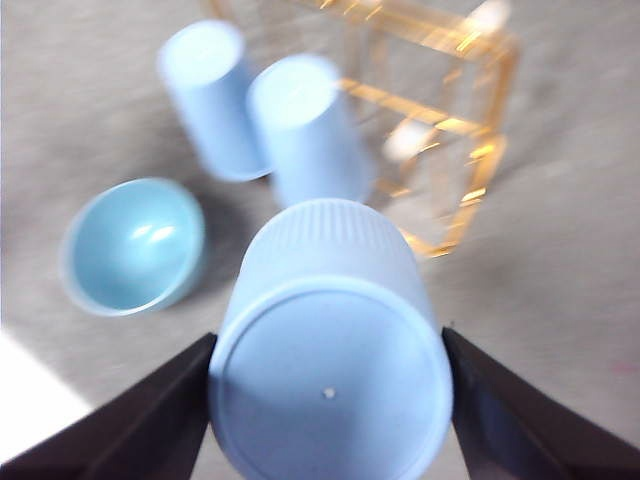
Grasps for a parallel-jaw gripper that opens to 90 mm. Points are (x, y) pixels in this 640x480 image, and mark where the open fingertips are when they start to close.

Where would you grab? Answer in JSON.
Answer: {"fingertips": [[472, 134], [495, 174]]}

